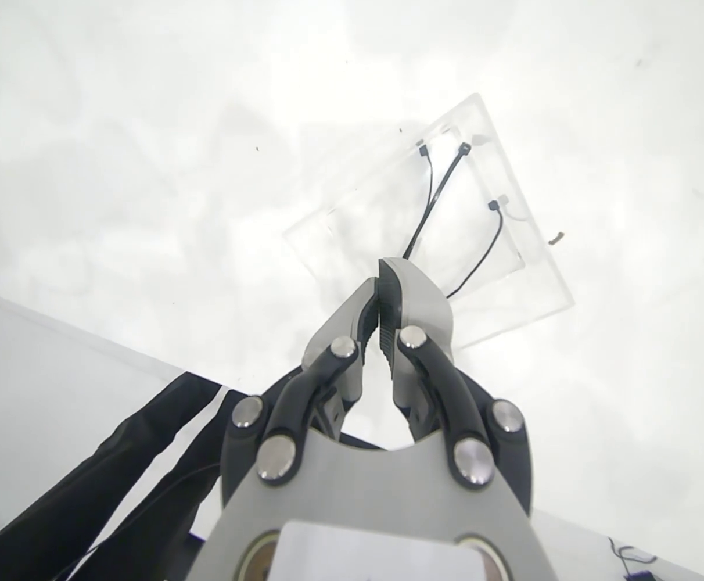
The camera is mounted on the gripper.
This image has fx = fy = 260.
Q: The surface at (107, 155) is it farther from camera than the surface at (218, 351)? (yes/no)
A: no
Q: The surface at (472, 382) is it farther from camera than the surface at (78, 269)? (yes/no)
A: no
Q: The surface at (318, 3) is it farther from camera than the surface at (99, 14)? (yes/no)
A: no
Q: I'd like the distance from the camera to the surface at (664, 176). Answer in millimeters.
A: roughly 103 mm
